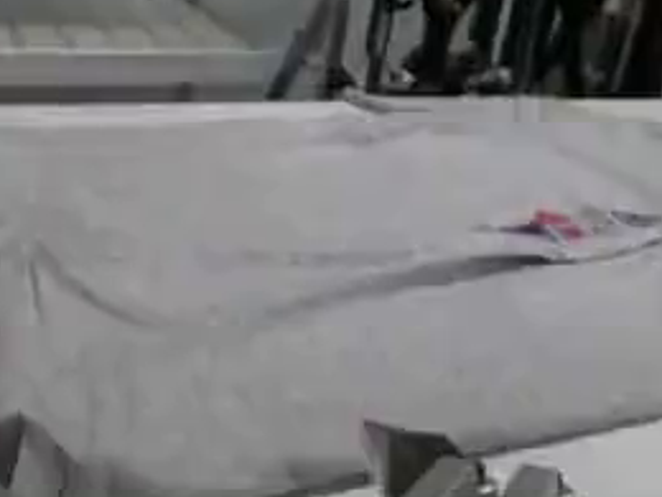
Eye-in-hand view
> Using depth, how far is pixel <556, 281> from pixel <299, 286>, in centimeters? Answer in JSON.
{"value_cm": 12.3}
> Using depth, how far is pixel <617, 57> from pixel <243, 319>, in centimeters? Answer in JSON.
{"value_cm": 142.8}
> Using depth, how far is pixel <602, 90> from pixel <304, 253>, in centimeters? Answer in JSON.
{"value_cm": 135.0}
